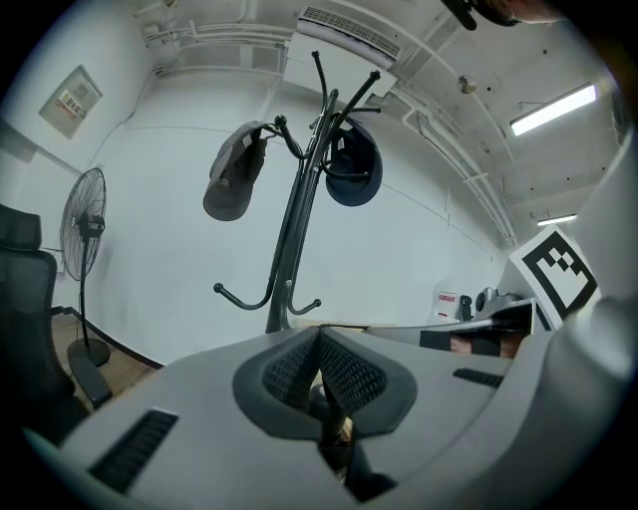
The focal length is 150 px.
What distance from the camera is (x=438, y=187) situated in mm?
1931

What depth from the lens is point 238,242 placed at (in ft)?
3.429

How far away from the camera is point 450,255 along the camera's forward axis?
188.3 cm

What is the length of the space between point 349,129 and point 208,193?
0.419 meters

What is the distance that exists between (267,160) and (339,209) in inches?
30.46

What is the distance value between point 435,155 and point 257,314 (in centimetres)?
346.7

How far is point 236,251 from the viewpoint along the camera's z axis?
1036 millimetres

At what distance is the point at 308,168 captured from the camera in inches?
12.42

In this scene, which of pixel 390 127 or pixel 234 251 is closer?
pixel 234 251

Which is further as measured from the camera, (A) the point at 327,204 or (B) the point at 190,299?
(A) the point at 327,204

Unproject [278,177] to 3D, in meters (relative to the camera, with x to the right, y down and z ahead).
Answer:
(-0.346, -0.650, 1.179)

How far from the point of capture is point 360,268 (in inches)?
53.09

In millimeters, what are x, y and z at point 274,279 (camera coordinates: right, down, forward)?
(-89, 50, 291)

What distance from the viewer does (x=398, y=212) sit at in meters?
1.570

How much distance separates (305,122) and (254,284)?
168.9 centimetres

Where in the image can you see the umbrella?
[326, 410]

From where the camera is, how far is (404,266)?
153.2 cm
